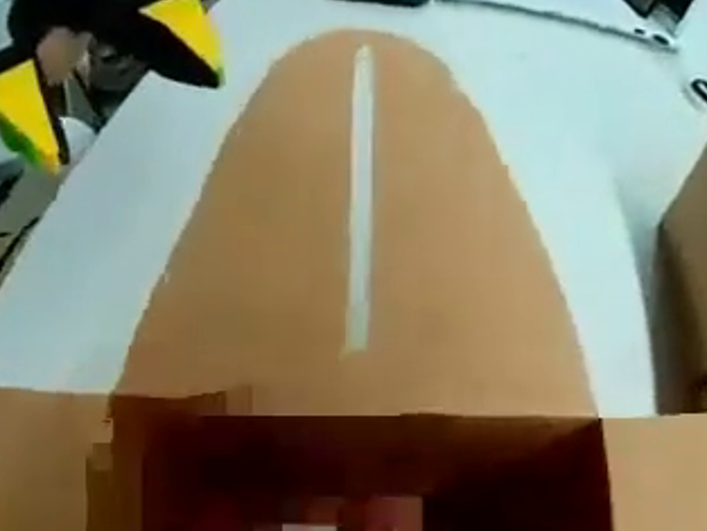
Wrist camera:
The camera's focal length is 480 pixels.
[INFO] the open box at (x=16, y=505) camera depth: 67 mm
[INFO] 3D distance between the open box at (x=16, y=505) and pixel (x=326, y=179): 92 mm
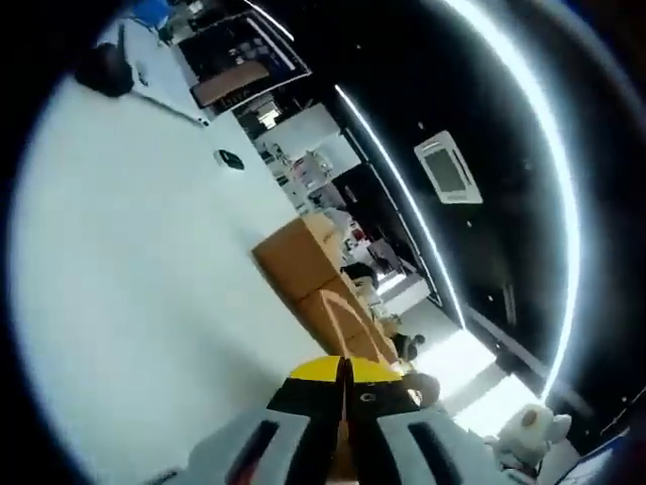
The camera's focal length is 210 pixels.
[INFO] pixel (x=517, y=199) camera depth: 1598 mm
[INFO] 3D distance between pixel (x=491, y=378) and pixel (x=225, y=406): 4843 mm
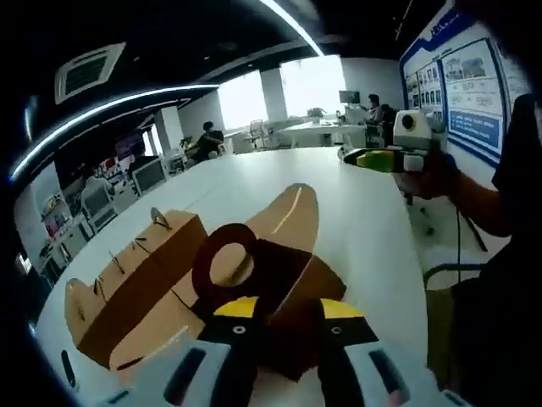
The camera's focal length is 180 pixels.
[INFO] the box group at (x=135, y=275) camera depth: 156 mm
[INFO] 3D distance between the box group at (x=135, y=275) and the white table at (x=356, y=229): 342 mm
